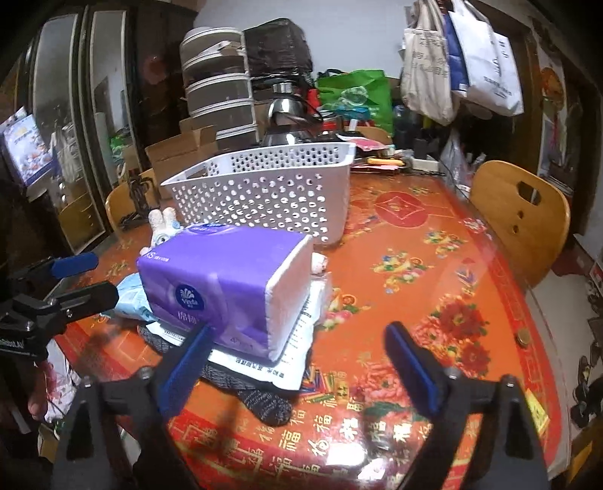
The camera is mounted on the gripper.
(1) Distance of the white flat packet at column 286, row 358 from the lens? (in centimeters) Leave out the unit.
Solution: 15.9
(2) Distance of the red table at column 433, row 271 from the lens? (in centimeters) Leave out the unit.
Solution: 26.5
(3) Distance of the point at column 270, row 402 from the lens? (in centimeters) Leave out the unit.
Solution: 15.1
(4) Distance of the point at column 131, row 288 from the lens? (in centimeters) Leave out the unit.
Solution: 22.1
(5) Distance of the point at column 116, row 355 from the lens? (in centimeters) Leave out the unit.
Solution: 20.3
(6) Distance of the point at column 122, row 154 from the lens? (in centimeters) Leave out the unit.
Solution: 141.0
